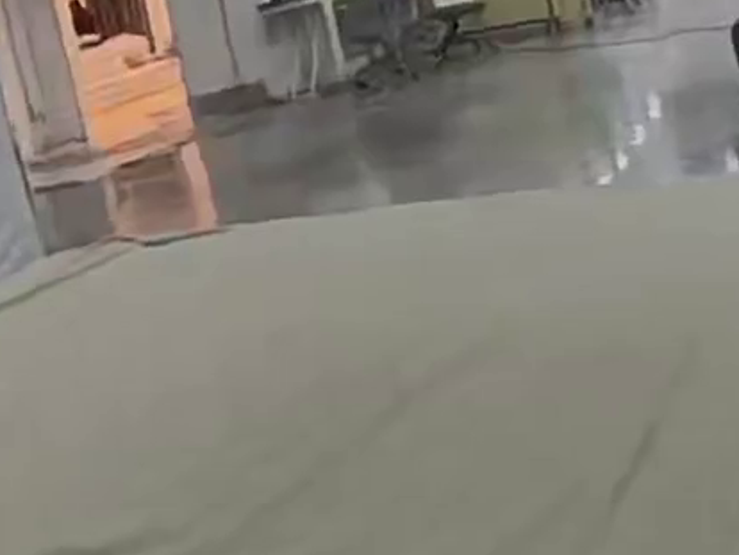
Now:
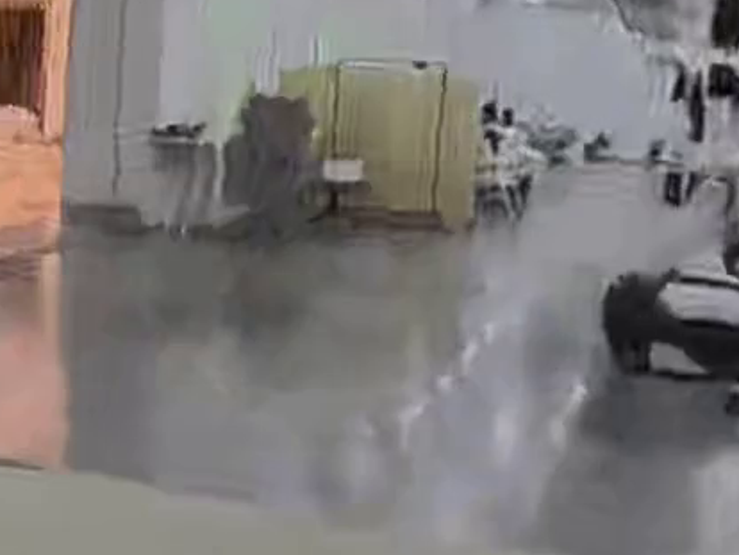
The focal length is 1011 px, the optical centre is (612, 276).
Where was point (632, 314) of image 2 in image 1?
out of view
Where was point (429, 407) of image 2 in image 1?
[585, 174]
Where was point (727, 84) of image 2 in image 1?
out of view
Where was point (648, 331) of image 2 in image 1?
out of view
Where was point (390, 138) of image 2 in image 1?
out of view
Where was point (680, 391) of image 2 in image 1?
out of view
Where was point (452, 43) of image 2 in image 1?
out of view
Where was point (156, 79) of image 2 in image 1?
out of view
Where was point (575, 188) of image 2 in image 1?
out of view
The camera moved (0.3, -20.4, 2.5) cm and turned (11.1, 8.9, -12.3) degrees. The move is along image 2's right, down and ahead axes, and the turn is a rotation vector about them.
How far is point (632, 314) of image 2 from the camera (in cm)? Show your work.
Match in image 1: out of view, so can't triangulate
Estimated depth ≈ 390.6 cm
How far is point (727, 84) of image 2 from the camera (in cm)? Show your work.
Match in image 1: out of view, so can't triangulate
Estimated depth ≈ 379.5 cm
